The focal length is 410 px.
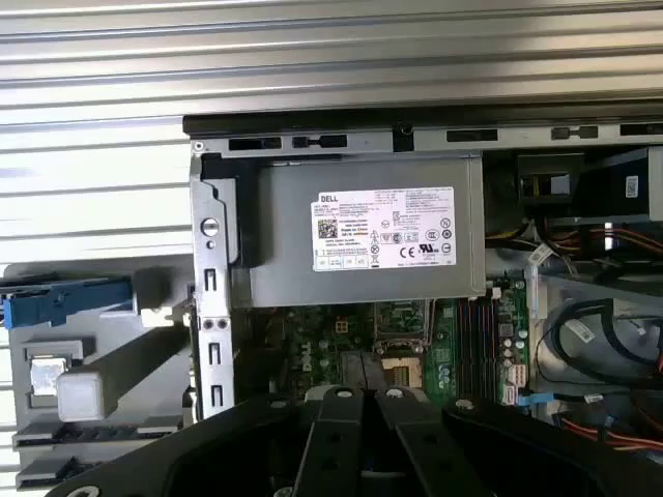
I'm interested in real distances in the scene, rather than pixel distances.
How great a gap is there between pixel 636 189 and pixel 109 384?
0.330 metres

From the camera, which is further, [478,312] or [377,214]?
[478,312]

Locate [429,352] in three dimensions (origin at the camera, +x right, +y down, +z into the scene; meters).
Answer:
(0.088, 0.090, 0.371)

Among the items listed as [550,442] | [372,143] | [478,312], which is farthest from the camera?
[478,312]

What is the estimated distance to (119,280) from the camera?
33.2cm

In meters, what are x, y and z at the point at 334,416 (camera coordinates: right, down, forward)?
(0.000, 0.041, 0.103)

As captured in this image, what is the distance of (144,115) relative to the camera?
371mm

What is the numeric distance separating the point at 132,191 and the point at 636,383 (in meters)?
0.492

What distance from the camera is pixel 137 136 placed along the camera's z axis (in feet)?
1.219

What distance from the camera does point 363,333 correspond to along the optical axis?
14.46 inches

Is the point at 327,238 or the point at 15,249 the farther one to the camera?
the point at 15,249

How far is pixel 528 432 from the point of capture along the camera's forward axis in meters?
0.096

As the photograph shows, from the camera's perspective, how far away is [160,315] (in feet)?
0.839

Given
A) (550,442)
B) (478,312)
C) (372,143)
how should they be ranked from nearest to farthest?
(550,442) < (372,143) < (478,312)

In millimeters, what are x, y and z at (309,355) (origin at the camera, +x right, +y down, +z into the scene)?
(-21, 92, 369)

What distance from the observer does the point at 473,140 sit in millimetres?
212

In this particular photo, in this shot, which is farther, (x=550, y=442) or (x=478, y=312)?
(x=478, y=312)

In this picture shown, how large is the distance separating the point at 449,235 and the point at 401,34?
0.775 feet

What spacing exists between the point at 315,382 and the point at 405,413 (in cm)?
27.4

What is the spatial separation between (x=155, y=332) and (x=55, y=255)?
13.0 cm

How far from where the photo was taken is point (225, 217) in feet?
0.680

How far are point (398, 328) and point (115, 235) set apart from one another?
27.3 cm

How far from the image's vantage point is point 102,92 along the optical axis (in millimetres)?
369
